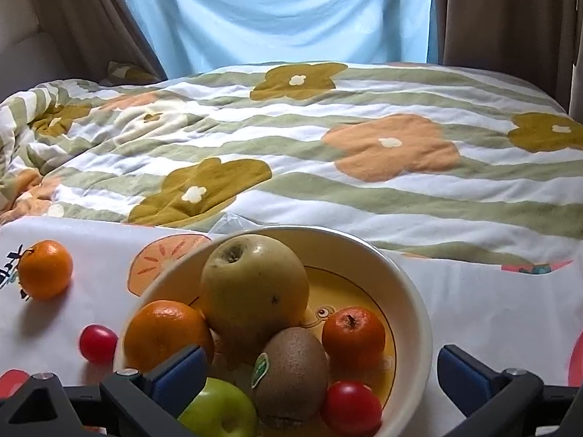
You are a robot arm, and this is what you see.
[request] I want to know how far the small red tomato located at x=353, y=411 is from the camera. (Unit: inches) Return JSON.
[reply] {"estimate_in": 7.6}
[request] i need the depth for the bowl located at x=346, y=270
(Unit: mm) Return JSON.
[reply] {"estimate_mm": 284}
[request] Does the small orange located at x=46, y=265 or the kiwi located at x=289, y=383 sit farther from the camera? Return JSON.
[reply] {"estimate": "small orange"}
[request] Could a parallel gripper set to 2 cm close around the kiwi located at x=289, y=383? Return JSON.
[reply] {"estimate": false}
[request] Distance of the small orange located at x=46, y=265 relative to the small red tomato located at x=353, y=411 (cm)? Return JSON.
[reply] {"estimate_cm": 30.0}
